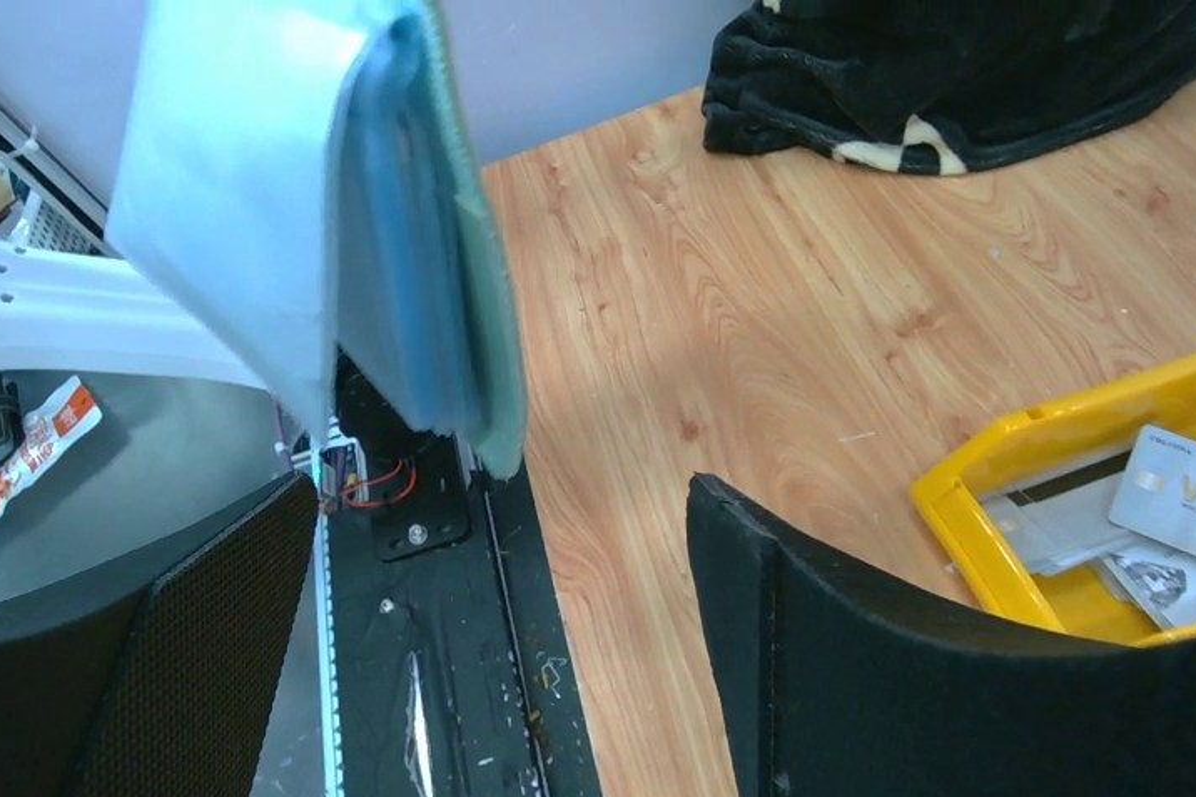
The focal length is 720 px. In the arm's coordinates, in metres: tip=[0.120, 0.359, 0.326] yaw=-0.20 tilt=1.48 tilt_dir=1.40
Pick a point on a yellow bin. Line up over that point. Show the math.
Yellow bin: at (1183, 396)
Going straight down, the gripper lands at: (500, 491)
Offset right in the image ≈ 0.285 m
Offset up in the image ≈ 0.138 m
Image right, in the arm's axes = (cos(yaw), sin(yaw)) = (cos(-0.20), sin(-0.20)) = (0.980, -0.199)
Image up, in the arm's axes = (-sin(yaw), cos(yaw)) = (0.199, 0.980)
Move = offset right · image right + offset up · image up = 0.285 · (0.980, -0.199) + 0.138 · (0.199, 0.980) = (0.307, 0.079) m
New position = tip + move = (0.120, 0.359) + (0.307, 0.079) = (0.427, 0.438) m
Length of the move = √(0.307² + 0.079²) = 0.317 m
Lined up to begin with (within 0.02 m)? 0.317 ≥ 0.02, so no
